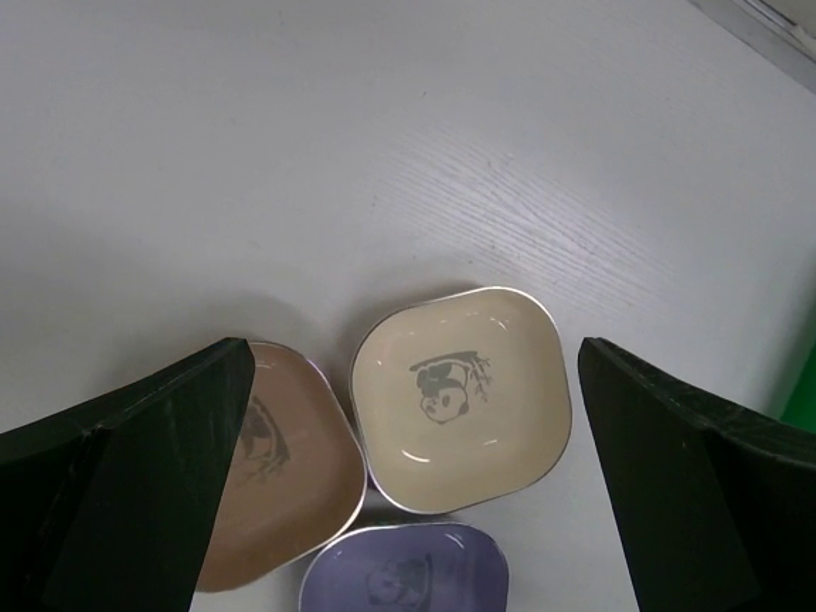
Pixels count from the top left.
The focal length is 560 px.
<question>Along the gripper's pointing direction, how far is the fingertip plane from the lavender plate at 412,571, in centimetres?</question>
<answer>1</answer>
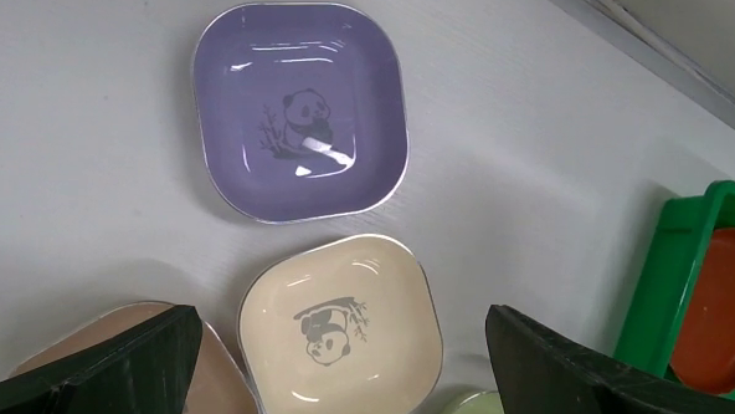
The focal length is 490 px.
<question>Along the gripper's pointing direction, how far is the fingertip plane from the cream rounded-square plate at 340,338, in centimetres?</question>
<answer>11</answer>
